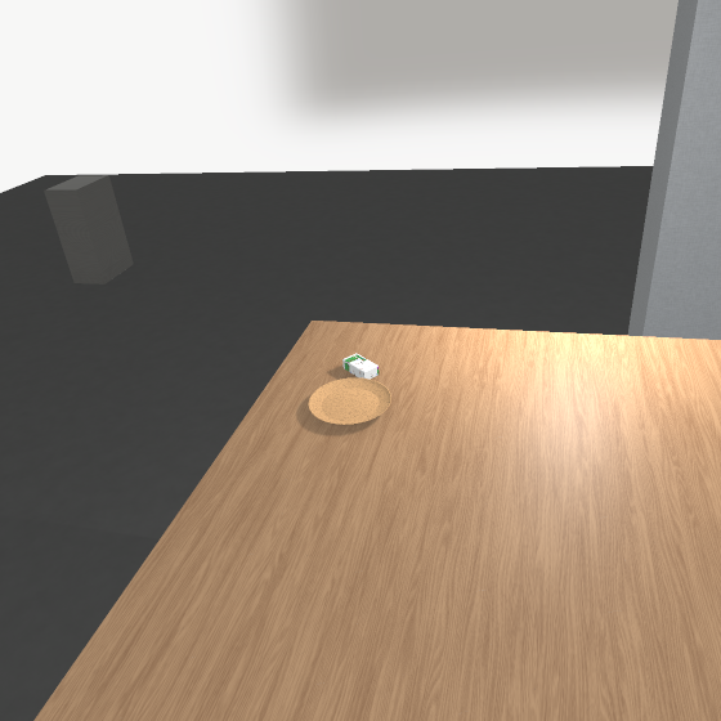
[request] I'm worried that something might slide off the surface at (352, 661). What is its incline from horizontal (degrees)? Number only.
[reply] 0
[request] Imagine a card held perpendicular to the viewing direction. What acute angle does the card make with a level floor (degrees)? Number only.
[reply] 60
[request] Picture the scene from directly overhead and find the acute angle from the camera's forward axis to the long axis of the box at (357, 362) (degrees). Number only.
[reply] 35
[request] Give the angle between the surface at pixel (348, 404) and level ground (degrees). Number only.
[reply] 0
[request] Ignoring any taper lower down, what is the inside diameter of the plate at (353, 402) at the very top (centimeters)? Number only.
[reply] 14.7
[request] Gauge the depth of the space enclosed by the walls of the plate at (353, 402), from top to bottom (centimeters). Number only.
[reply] 1.0
